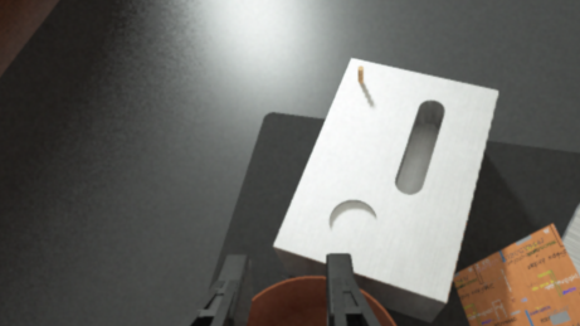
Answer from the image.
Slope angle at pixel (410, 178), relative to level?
0°
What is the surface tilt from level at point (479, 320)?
55°
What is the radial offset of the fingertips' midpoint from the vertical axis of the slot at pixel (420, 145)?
16.2 cm
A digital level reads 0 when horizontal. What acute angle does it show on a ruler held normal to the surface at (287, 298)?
3°
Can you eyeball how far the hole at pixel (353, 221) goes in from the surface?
0.4 cm
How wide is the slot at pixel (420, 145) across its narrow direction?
2.2 cm
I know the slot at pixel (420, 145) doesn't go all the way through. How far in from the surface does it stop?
3.3 cm
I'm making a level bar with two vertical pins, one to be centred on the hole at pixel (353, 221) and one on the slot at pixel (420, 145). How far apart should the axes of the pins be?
8.2 cm
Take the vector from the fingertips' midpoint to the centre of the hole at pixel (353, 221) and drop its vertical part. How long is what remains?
8.5 cm
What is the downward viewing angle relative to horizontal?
59°
